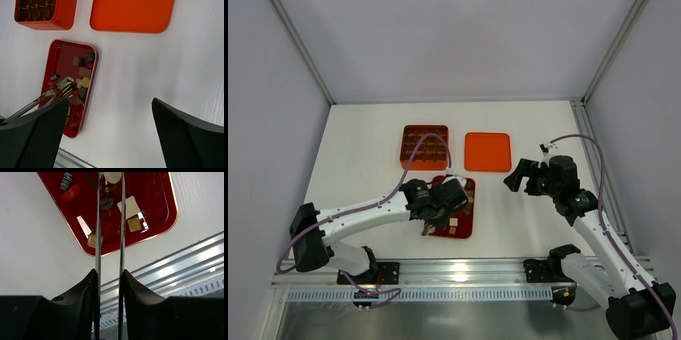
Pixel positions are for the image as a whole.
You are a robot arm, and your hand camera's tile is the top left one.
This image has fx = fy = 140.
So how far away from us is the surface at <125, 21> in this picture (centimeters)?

Close to 29.8 cm.

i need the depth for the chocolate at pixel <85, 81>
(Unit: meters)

Roughly 0.328 m.

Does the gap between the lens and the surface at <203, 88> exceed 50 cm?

no

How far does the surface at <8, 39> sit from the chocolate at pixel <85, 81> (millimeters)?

Roughly 431 mm.

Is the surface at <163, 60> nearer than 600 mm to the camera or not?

yes

